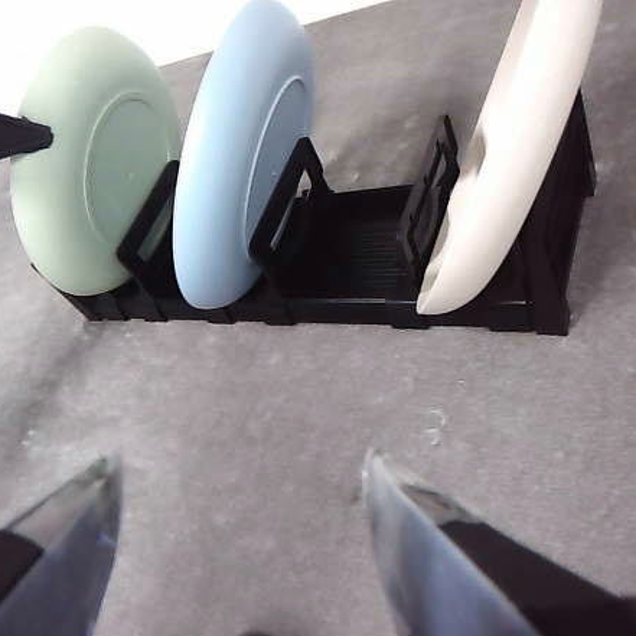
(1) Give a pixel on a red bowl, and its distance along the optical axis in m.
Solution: I can't spot any red bowl.
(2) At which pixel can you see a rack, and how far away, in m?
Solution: column 351, row 260, 0.464m
